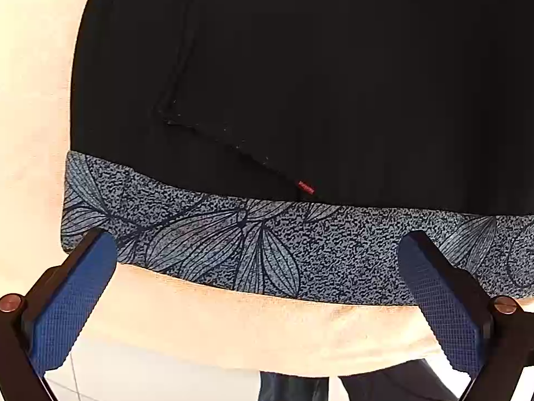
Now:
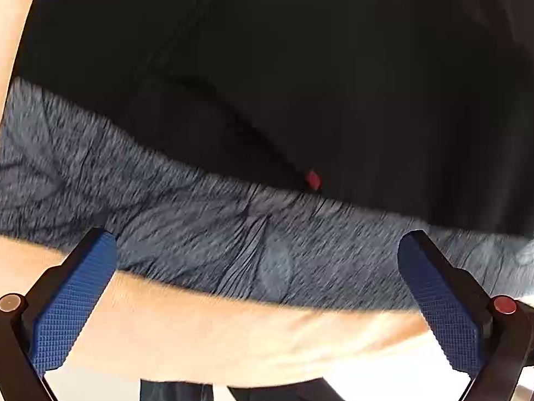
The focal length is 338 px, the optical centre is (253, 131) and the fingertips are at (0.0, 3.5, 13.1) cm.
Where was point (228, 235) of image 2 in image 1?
[229, 240]
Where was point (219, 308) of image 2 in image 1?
[249, 302]
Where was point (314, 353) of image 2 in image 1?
[361, 346]
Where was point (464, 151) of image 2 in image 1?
[495, 128]
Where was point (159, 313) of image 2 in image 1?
[205, 308]
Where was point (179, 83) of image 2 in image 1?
[174, 125]
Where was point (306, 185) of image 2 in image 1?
[301, 193]
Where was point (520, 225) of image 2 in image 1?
out of view
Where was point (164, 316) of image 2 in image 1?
[209, 311]
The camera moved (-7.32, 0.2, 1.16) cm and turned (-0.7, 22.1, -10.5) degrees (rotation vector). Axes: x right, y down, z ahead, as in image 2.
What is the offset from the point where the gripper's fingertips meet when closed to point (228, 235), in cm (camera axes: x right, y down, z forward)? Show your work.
Match in image 1: (229, 240)
Lens distortion: small
Corrected for the turn = (229, 240) rotated by (0.7, -22.1, 10.5) degrees = (65, 229)
Disparity in x = 65 − 228 = -163 px
Pixels from centre = 65 − 253 = -188 px
Depth = (focal length × move right − pixels from centre × move ahead) ÷ disparity = (338 × (-7.32) − (-188) × 1.16) ÷ (-163) = (-2474.16 − (-218.08)) ÷ (-163) = -2256.08 ÷ (-163) = 13.8 cm
Right of the camera ≈ -1.0 cm
Down from the camera ≈ 4.4 cm
Offset = (right, down, depth) − fingertips = (-1.0, 4.4, 13.8) − (0.0, 3.5, 13.1) = (-1.0, 0.9, 0.7) cm
Between the fingers? maybe
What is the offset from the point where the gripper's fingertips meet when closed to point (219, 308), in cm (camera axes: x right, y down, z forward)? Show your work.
Match in image 1: (249, 302)
Lens distortion: significant, but it mostly cancels in the depth
Corrected for the turn = (249, 302) rotated by (0.7, -22.1, 10.5) degrees = (77, 298)
Disparity in x = 77 − 219 = -142 px
Pixels from centre = 77 − 253 = -176 px
Depth = (focal length × move right − pixels from centre × move ahead) ÷ disparity = (338 × (-7.32) − (-176) × 1.16) ÷ (-142) = (-2474.16 − (-204.16)) ÷ (-142) = -2270 ÷ (-142) = 16.0 cm
Right of the camera ≈ -1.8 cm
Down from the camera ≈ 9.3 cm
Offset = (right, down, depth) − fingertips = (-1.8, 9.3, 16.0) − (0.0, 3.5, 13.1) = (-1.8, 5.8, 2.9) cm
Between the fingers? no
